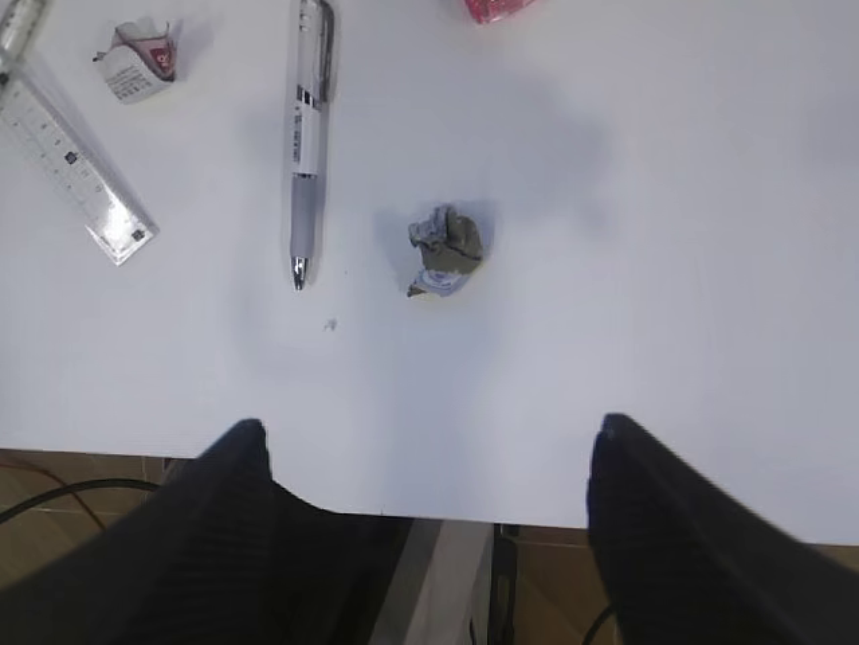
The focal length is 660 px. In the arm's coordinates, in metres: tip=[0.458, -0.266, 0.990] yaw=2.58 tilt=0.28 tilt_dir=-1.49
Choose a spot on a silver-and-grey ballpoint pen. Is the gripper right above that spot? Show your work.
Silver-and-grey ballpoint pen: pixel (305, 208)
Where the gripper would land: (490, 267)
Gap right in the image: about -0.088 m
Gap up in the image: about 0.027 m
Image right, in the arm's axes = (cos(yaw), sin(yaw)) = (cos(2.58), sin(2.58)) = (-0.846, 0.533)
Image up, in the arm's axes = (-sin(yaw), cos(yaw)) = (-0.533, -0.846)
Move = gap right * image right + gap up * image up = -0.088 * (-0.846, 0.533) + 0.027 * (-0.533, -0.846) = (0.060, -0.070) m
Goal = tip + move = (0.458, -0.266) + (0.060, -0.070) = (0.518, -0.336) m
Length of the move = sqrt(0.060^2 + (-0.070)^2) = 0.092 m
Lined up (within 0.02 m)? 0.092 >= 0.02, so no
